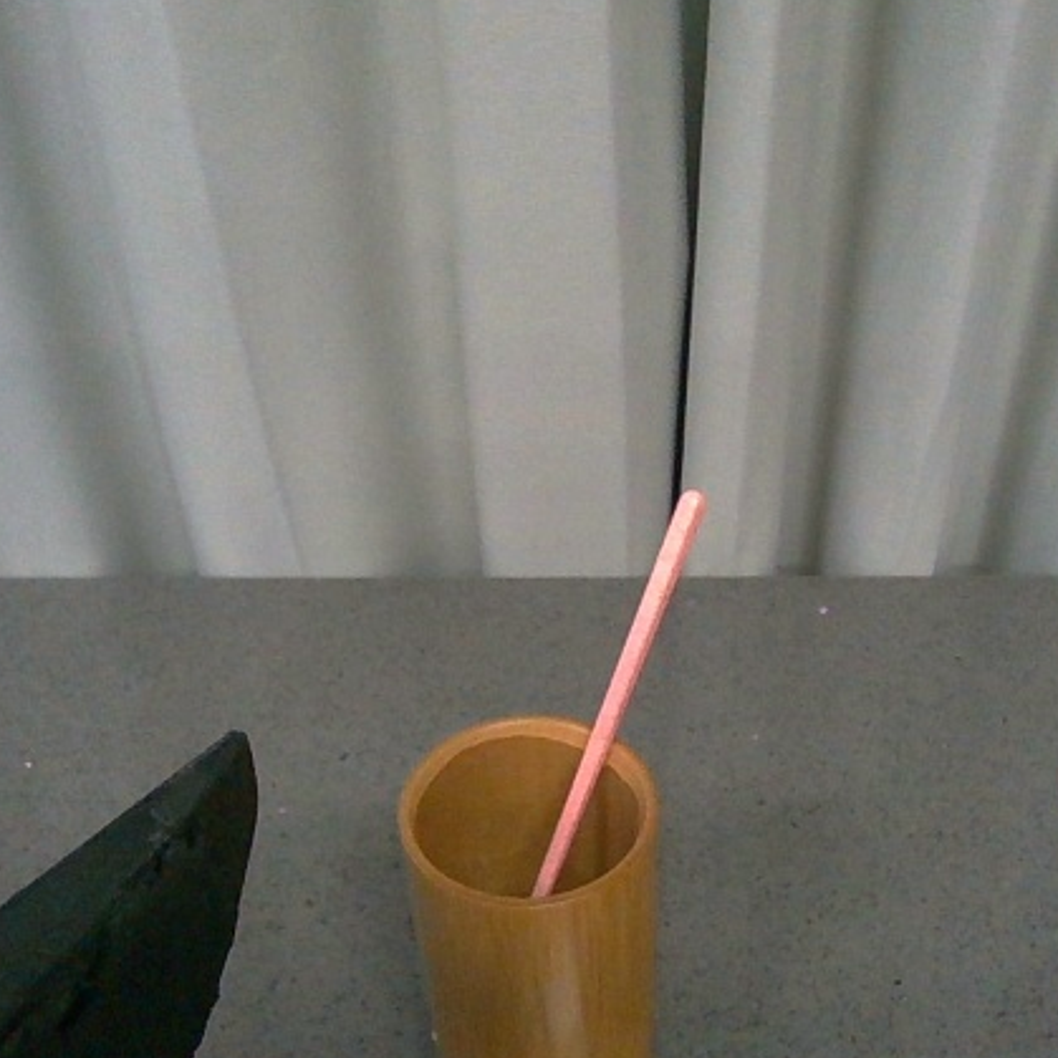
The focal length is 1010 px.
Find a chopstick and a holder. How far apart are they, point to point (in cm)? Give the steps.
Chopstick: at (624, 690), depth ≈ 32.2 cm
Holder: at (531, 930), depth ≈ 28.2 cm
Offset across the image ≈ 6.8 cm
Depth offset = 32.2 - 28.2 = 4.0 cm
Straight-line distance = sqrt(offset across the image^2 + depth offset^2) = sqrt(6.8^2 + 4.0^2) = 7.9 cm
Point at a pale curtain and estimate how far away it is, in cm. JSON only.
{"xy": [263, 223], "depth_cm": 54.5}
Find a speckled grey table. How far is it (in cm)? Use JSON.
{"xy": [895, 728], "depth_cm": 53.2}
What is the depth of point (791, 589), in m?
0.654
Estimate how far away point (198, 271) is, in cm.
55.8
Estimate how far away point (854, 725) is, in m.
0.534
